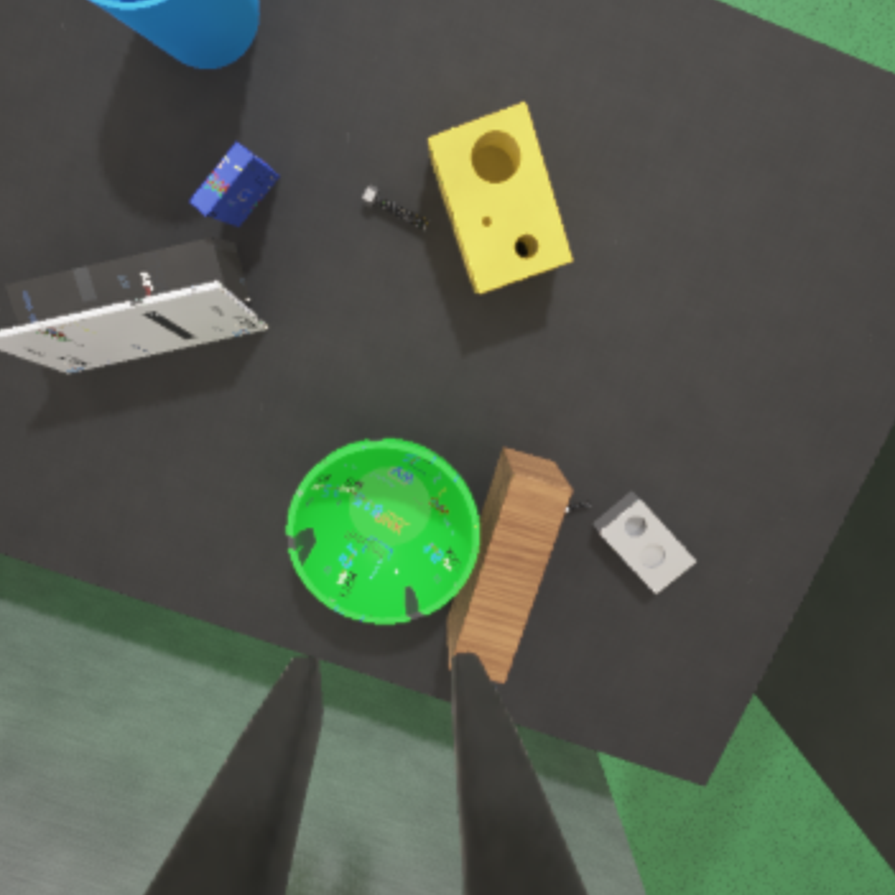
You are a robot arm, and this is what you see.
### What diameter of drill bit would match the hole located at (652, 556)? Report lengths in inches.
0.8 inches.

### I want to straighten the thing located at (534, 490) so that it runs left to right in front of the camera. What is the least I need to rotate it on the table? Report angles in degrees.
73 deg.

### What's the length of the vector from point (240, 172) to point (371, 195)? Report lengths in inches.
3.5 inches.

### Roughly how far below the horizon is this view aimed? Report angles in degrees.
76 deg.

